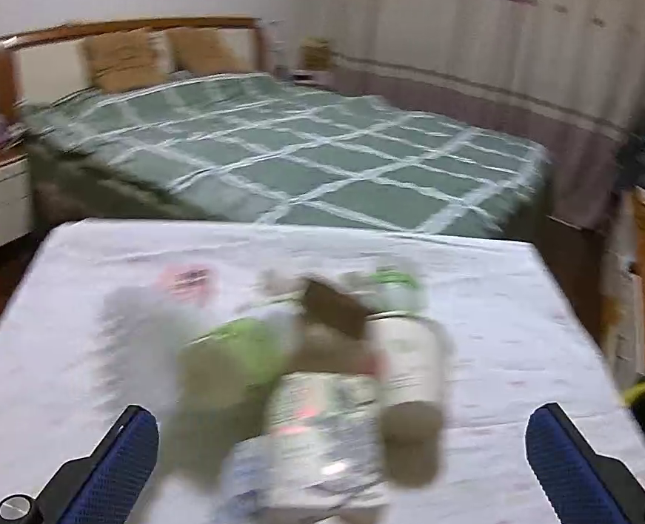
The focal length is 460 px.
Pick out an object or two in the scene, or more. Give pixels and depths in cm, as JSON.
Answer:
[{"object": "green-and-white packet", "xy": [230, 355], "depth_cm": 28.0}, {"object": "green checked cover", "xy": [304, 155], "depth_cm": 152.7}, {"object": "white flowered tablecloth", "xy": [489, 318], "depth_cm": 48.1}, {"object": "paper cup", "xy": [408, 363], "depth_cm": 32.5}]

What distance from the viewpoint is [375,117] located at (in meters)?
2.18

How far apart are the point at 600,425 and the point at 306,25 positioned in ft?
12.28

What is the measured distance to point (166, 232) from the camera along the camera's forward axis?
54.9 cm

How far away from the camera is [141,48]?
85.09 inches

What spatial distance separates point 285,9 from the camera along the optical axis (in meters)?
3.15

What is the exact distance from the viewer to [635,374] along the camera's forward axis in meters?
0.75

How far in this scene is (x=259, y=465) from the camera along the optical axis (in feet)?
0.86

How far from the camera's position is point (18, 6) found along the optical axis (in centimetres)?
161.4

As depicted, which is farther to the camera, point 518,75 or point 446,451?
point 518,75

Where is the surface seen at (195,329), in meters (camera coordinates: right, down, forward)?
(-0.087, 0.046, 0.302)

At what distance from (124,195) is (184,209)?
0.28 meters

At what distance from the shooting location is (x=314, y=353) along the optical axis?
39.3 cm

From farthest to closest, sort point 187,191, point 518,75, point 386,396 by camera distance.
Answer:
1. point 518,75
2. point 187,191
3. point 386,396

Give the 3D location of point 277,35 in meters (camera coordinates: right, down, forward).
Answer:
(-0.355, -1.748, 3.206)

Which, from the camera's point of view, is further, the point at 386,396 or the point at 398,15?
the point at 398,15

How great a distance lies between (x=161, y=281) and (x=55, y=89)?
206.0 cm

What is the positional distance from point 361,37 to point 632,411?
11.103 ft
